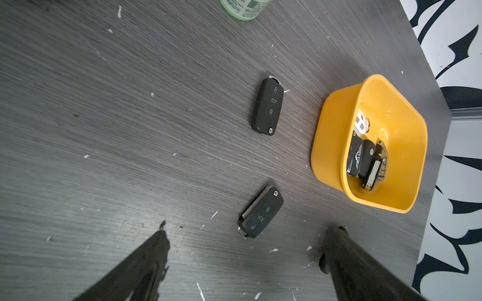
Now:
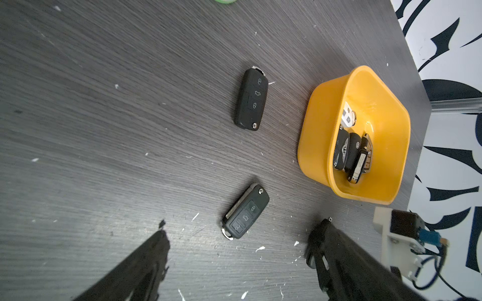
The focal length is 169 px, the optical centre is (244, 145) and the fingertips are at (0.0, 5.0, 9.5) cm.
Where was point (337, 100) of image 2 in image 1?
[350, 107]
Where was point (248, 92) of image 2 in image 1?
[265, 100]
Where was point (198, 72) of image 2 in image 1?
[220, 81]
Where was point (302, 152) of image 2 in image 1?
[315, 157]
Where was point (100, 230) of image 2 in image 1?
[133, 221]
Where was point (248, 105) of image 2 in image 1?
[265, 111]
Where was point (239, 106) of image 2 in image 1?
[256, 112]
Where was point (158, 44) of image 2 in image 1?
[187, 57]
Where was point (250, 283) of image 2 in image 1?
[263, 284]
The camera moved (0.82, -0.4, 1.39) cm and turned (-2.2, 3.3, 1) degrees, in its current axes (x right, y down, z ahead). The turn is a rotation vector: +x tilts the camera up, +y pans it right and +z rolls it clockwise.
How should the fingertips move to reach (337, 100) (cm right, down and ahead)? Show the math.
Match in image 1: (350, 107)
Lens distortion: small
Corrected for the turn = (350, 107) rotated by (2.2, -3.3, -1) degrees = (337, 100)
Disparity in x = 337 - 337 = 0 px, too small to triangulate
Depth ~ 20.5 cm
Right of the camera ~ 11.2 cm
Down from the camera ~ -5.1 cm
From the fingertips = (right, down, depth) - fingertips = (11.2, -5.1, 20.5) - (0.0, 5.0, 9.5) = (11.2, -10.1, 11.0) cm
Between the fingers? no
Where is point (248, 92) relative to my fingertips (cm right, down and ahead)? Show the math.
Match in image 1: (265, 100)
Lens distortion: small
Corrected for the turn = (265, 100) rotated by (2.2, -3.3, -1) degrees = (255, 93)
Disparity in x = 255 - 248 = 7 px, too small to triangulate
Depth ~ 18.9 cm
Right of the camera ~ 0.5 cm
Down from the camera ~ -5.5 cm
From the fingertips = (right, down, depth) - fingertips = (0.5, -5.5, 18.9) - (0.0, 5.0, 9.5) = (0.5, -10.5, 9.4) cm
Between the fingers? no
